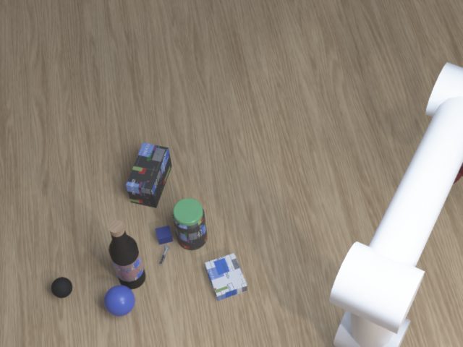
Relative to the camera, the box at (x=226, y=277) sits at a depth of 1.80 m.
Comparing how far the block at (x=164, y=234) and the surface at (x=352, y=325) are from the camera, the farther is the block at (x=164, y=234).
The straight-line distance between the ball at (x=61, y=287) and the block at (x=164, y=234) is 0.25 m.
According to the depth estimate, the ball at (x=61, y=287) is 1.78 m from the camera.
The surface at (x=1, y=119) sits 2.09 m from the camera.
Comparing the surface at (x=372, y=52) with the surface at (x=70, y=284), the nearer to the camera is the surface at (x=70, y=284).
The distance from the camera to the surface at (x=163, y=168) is 1.92 m.
